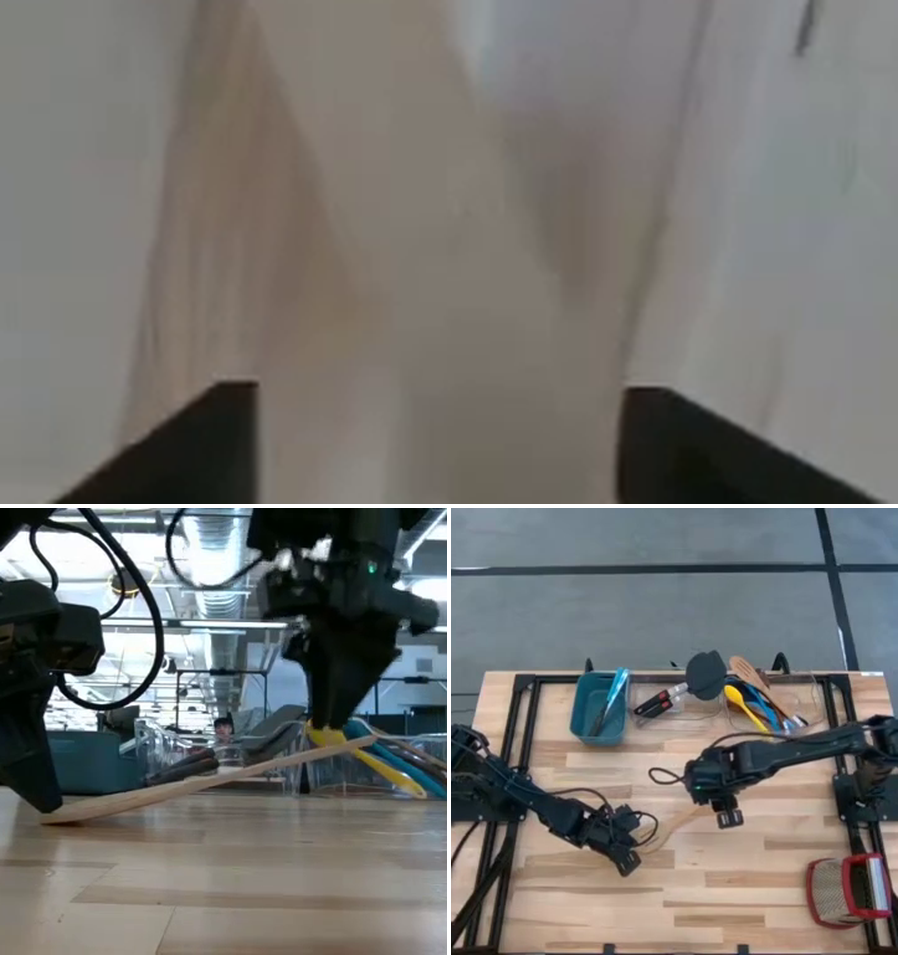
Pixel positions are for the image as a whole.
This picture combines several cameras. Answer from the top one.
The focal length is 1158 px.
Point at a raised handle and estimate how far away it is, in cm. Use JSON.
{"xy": [370, 161], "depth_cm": 17.9}
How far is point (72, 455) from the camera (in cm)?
18.2
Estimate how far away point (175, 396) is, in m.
0.18
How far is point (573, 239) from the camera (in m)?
0.18
